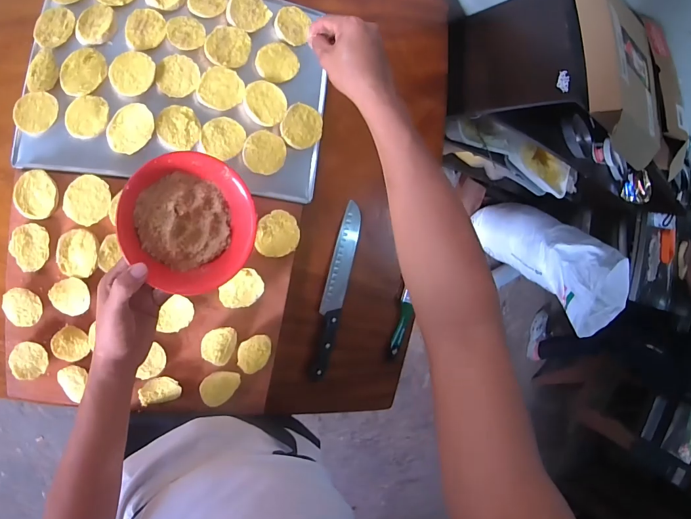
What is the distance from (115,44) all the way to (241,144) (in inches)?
9.68

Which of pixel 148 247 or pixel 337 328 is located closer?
pixel 148 247

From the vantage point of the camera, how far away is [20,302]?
0.404 meters

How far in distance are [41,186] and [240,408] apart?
1.458 ft

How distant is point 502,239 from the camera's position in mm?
1730

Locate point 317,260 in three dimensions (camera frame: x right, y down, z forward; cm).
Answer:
(-4.6, 0.2, 66.2)

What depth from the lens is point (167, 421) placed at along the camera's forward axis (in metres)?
0.510

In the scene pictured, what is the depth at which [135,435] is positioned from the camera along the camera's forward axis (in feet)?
1.546

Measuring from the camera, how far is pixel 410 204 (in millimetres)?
392

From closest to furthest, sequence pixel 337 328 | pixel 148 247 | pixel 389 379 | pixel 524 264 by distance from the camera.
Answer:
pixel 148 247 → pixel 337 328 → pixel 389 379 → pixel 524 264

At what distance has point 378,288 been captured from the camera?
28.22 inches

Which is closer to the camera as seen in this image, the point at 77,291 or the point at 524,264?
the point at 77,291

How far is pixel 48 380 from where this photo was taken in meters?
0.445

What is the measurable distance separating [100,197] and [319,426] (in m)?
1.393

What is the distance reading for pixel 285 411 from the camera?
68.7 centimetres

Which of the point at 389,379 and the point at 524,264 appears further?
the point at 524,264

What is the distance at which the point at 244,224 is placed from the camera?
1.381 ft

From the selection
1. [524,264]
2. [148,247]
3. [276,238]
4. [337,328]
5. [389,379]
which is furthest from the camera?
[524,264]

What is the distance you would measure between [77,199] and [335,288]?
1.390 ft

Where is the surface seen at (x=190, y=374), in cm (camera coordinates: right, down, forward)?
(-22.5, 17.3, 55.2)

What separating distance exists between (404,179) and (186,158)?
0.721 ft

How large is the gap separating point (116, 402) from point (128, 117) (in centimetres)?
36.8

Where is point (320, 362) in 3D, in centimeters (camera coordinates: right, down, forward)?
(-4.0, 17.8, 68.6)
